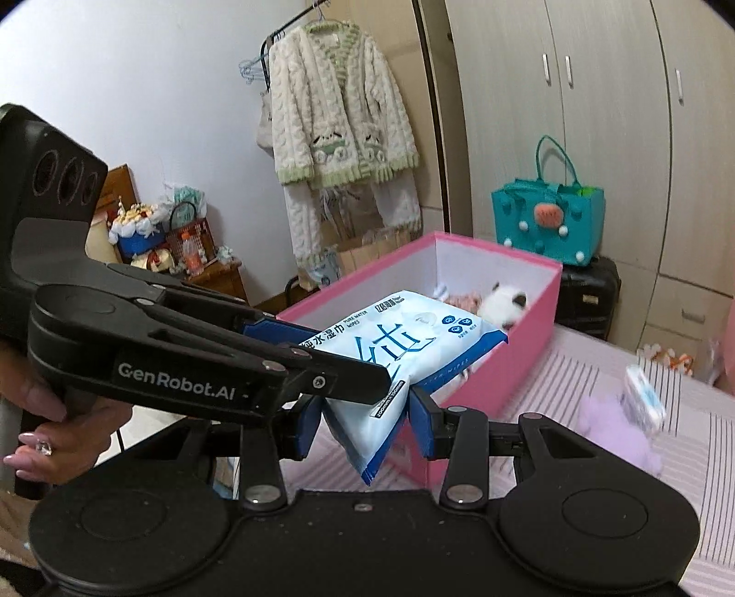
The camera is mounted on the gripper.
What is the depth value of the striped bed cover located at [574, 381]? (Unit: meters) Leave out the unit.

0.336

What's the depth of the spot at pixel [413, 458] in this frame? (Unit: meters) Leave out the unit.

0.248

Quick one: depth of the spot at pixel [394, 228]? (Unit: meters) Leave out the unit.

1.408

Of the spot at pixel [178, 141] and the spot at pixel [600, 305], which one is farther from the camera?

spot at pixel [178, 141]

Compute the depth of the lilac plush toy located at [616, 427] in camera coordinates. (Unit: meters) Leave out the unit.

0.241

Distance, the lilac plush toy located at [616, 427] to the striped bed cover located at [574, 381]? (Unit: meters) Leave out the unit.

0.100

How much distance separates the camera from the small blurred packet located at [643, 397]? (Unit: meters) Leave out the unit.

0.251

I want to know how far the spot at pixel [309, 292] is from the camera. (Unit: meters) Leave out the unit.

1.863

